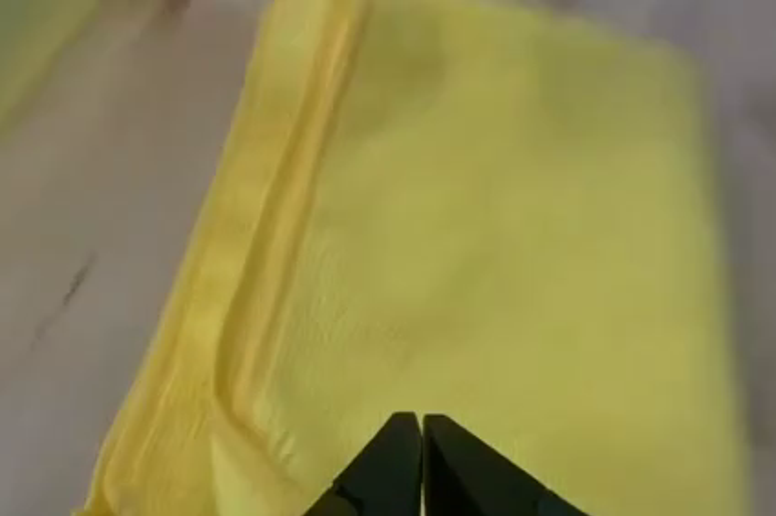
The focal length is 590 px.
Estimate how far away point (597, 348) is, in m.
0.166
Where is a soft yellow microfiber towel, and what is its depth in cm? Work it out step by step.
Position in the image: (454, 262)
Edge pixels: (180, 278), (722, 278)
Size in pixels = 722 - 180 = 542 px
True size: about 16.1 cm
Distance = focal length * true size / size in pixels = 590 * 16.1 / 542 = 17.5 cm
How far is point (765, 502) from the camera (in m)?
0.162
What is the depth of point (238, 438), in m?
0.141
